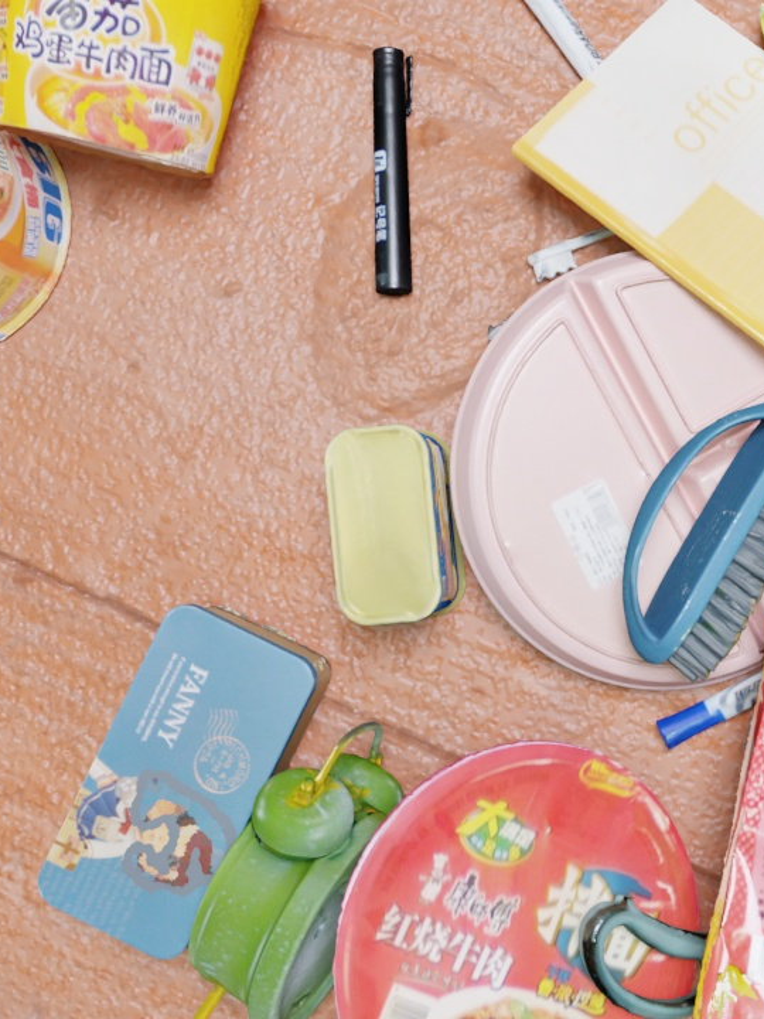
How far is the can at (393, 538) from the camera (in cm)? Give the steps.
Edges: (382, 425), (402, 623)
Physical size parallel to the image plane ≈ 10.2 cm
Size in the image = √((402 − 382)² + (623 − 425)²) = 199 px
Focal length ≈ 1300 px
Depth = focal length × physical size / size in the image = 1300 × 10.2 / 199 = 66.6 cm
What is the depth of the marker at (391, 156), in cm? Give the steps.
Edges: (391, 47), (392, 295)
Physical size parallel to the image plane ≈ 13.3 cm
Size in the image = √((392 − 391)² + (295 − 47)²) = 248 px
Depth = focal length × physical size / size in the image = 1300 × 13.3 / 248 = 69.7 cm
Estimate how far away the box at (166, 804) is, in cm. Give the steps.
Edges: (258, 624), (108, 932)
Physical size parallel to the image plane ≈ 17.8 cm
Size in the image = √((258 − 108)² + (932 − 624)²) = 343 px
Depth = focal length × physical size / size in the image = 1300 × 17.8 / 343 = 67.5 cm
